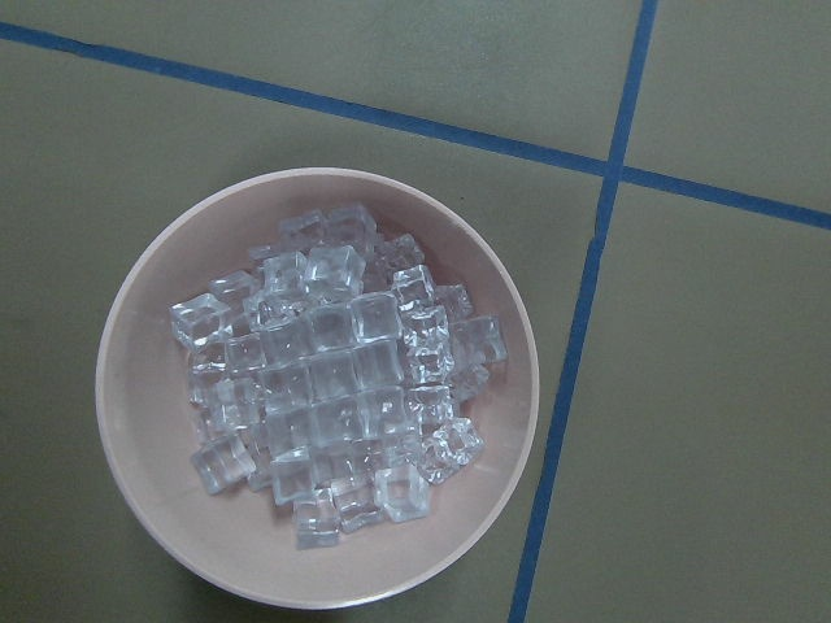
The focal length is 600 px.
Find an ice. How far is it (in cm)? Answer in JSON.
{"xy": [223, 461], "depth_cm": 32.3}
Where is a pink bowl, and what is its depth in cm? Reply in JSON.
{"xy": [231, 539], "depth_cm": 30.4}
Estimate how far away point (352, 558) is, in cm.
30.7
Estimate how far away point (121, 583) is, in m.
0.36
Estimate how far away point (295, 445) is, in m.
0.32
